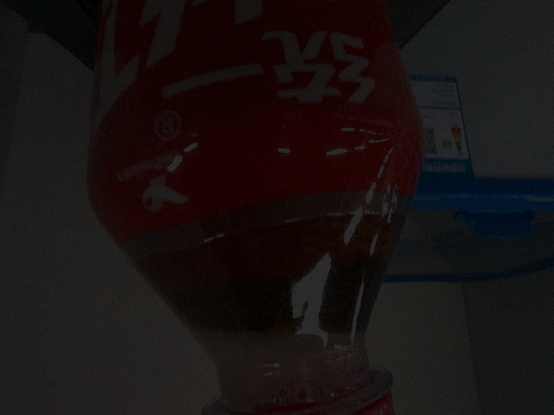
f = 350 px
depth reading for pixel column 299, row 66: 6 cm
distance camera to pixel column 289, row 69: 6 cm
